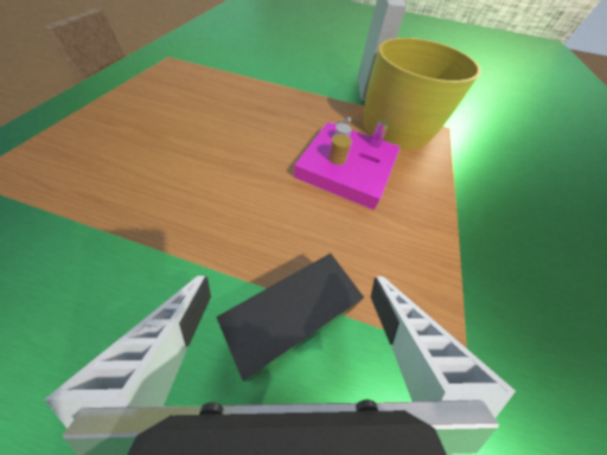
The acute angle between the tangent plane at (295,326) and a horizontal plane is 0°.
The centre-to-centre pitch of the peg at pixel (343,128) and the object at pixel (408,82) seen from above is 0.097 m.
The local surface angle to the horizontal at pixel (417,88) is 90°.
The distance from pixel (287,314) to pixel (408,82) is 0.220 m.
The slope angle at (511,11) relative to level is 90°.
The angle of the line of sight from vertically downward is 34°.
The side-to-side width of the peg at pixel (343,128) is 0.015 m.
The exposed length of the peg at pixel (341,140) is 0.020 m.
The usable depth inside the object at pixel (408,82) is 0.069 m.
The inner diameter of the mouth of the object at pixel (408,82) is 0.093 m.
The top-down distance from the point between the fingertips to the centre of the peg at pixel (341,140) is 0.144 m.
